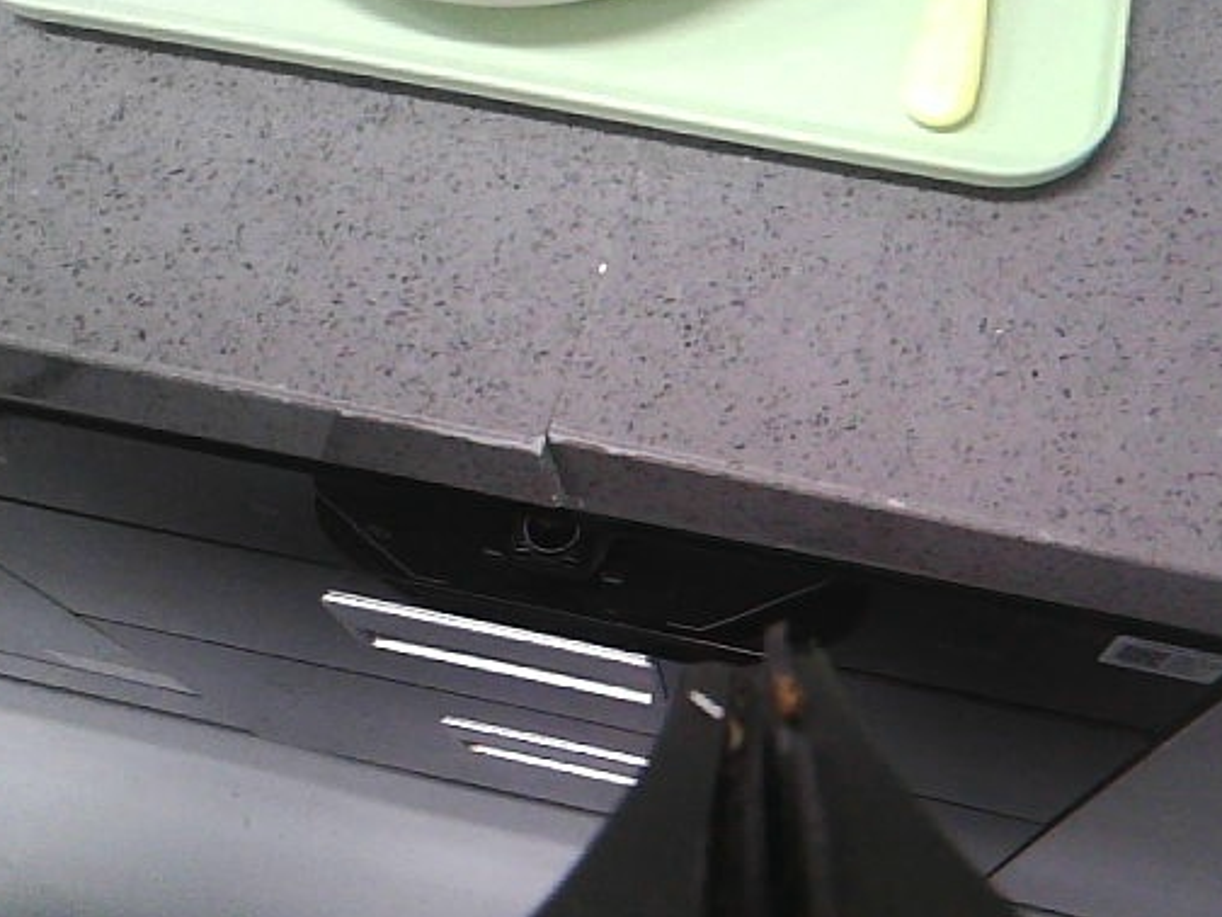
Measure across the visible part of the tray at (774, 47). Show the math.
True size ≈ 33.3 cm
Edges: (90, 29), (1126, 29)
Size in pixels = 1126 − 90 = 1036 px
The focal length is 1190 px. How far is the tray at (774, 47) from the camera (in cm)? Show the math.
Distance from the camera = focal length × true size ÷ size in pixels = 1190 × 33.3 ÷ 1036 = 38.2 cm
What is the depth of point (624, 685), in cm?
61.7
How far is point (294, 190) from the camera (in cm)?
36.7
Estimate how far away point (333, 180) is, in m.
0.37
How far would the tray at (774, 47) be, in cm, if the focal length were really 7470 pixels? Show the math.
Distance from the camera = focal length × true size ÷ size in pixels = 7470 × 33.3 ÷ 1036 = 240.1 cm
